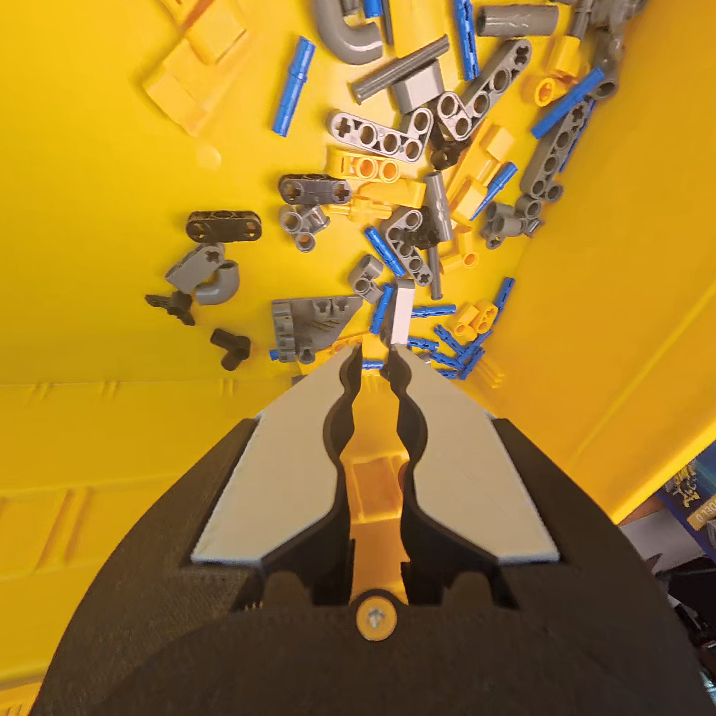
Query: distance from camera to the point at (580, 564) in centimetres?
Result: 5.8
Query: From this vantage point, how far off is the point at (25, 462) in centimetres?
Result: 13.0
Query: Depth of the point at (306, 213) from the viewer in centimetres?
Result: 13.0
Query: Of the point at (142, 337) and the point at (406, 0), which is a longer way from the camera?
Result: point at (142, 337)
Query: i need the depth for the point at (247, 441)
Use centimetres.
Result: 8.8
